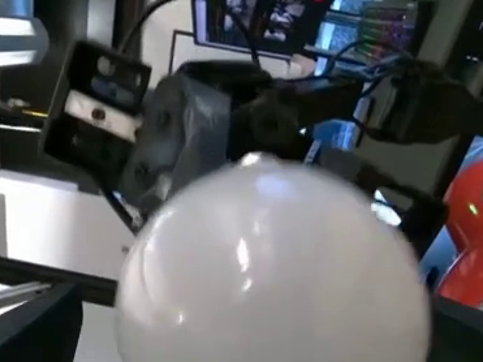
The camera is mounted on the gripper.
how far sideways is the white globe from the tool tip Estimate: 0.4 centimetres right.
